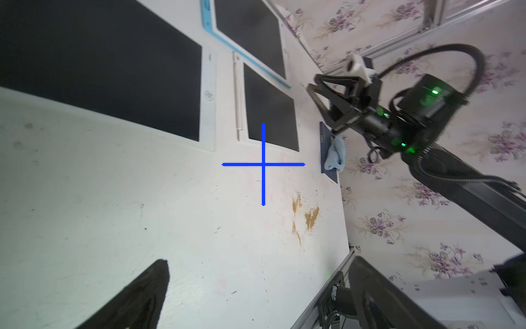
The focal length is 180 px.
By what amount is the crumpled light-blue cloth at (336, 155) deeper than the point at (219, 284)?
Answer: About 373mm further away.
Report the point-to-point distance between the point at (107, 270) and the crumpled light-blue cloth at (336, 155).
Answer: That's roughly 608mm.
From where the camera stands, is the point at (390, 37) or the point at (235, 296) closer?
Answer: The point at (235, 296) is nearer.
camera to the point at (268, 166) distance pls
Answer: Maybe 371mm.
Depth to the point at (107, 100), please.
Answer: I'd say 176mm.
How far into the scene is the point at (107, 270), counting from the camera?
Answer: About 158mm from the camera.
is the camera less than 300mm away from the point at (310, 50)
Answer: no
